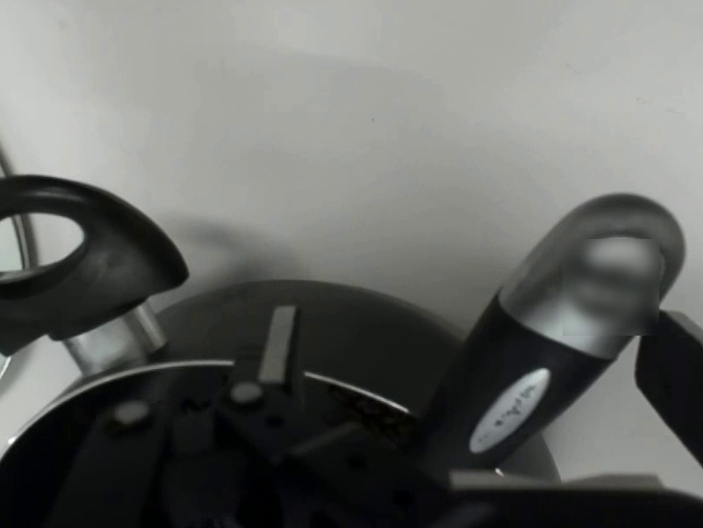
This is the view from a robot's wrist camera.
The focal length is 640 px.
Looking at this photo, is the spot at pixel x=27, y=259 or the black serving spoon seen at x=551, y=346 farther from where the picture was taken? I think the spot at pixel x=27, y=259.
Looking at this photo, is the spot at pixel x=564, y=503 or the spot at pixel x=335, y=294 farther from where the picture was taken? I think the spot at pixel x=335, y=294.
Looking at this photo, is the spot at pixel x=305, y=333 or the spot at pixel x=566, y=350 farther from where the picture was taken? I think the spot at pixel x=305, y=333.
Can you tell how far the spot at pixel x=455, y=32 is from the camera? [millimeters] Around 270 millimetres.
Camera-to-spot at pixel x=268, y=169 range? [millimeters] It's roughly 304 millimetres from the lens.
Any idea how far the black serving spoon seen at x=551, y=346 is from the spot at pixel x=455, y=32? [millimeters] Roughly 166 millimetres.
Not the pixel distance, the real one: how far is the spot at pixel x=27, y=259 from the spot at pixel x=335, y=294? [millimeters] roughly 183 millimetres
